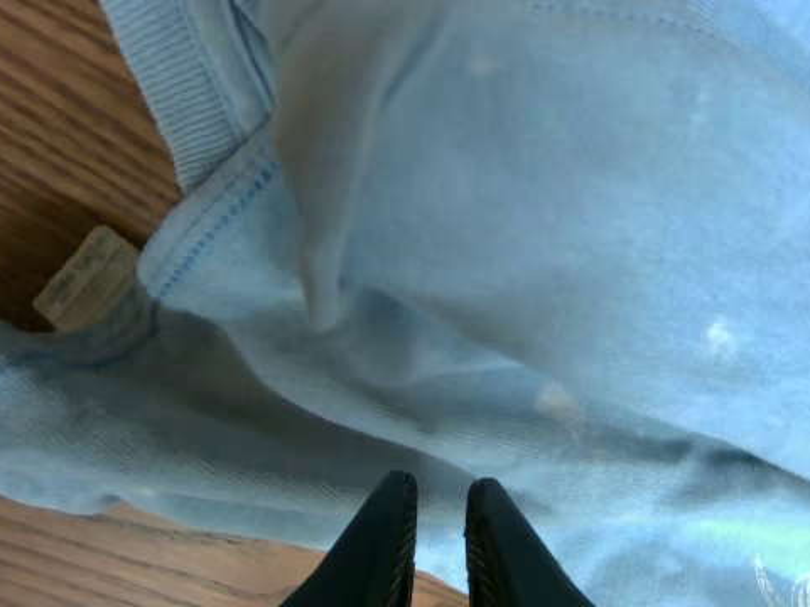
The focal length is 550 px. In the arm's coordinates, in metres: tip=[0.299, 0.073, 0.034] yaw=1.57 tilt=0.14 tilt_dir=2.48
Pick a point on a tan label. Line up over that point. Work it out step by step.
Tan label: pixel (86, 273)
Spot straight below the gripper: (428, 395)
Gap right in the image ≈ -0.074 m
Gap up in the image ≈ 0.030 m
Image right, in the arm's axes = (cos(yaw), sin(yaw)) = (cos(1.57), sin(1.57)) = (0.001, 1.000)
Image up, in the arm's axes = (-sin(yaw), cos(yaw)) = (-1.000, 0.001)
Move = gap right × image right + gap up × image up = -0.074 × (0.001, 1.000) + 0.030 × (-1.000, 0.001) = (-0.030, -0.074) m
Goal = tip + move = (0.299, 0.073) + (-0.030, -0.074) = (0.269, -0.001) m
Distance to move = √((-0.030)² + (-0.074)²) = 0.080 m
Lined up before the move (within 0.02 m)? 0.080 ≥ 0.02, so no
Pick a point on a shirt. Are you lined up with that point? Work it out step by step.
Shirt: pixel (579, 253)
Spot straight below the gripper: (428, 395)
Gap right in the image ≈ 0.032 m
Gap up in the image ≈ 0.035 m
Image right, in the arm's axes = (cos(yaw), sin(yaw)) = (cos(1.57), sin(1.57)) = (0.001, 1.000)
Image up, in the arm's axes = (-sin(yaw), cos(yaw)) = (-1.000, 0.001)
Move = gap right × image right + gap up × image up = 0.032 × (0.001, 1.000) + 0.035 × (-1.000, 0.001) = (-0.035, 0.032) m
Goal = tip + move = (0.299, 0.073) + (-0.035, 0.032) = (0.264, 0.105) m
Distance to move = √((-0.035)² + 0.032²) = 0.047 m
Lined up (within 0.02 m)? 0.047 ≥ 0.02, so no
